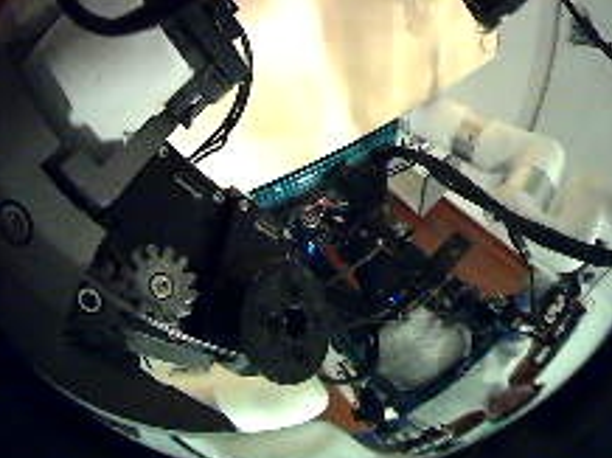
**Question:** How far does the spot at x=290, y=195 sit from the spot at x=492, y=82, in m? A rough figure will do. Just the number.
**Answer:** 1.14

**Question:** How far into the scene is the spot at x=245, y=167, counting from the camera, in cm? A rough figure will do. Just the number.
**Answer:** 26

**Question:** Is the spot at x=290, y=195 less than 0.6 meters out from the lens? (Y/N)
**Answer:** Y

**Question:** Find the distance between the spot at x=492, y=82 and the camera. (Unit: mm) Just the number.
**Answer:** 679

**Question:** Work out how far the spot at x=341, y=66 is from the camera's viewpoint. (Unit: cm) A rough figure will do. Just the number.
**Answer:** 19

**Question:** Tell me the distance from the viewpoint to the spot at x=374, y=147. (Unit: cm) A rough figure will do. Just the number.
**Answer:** 41

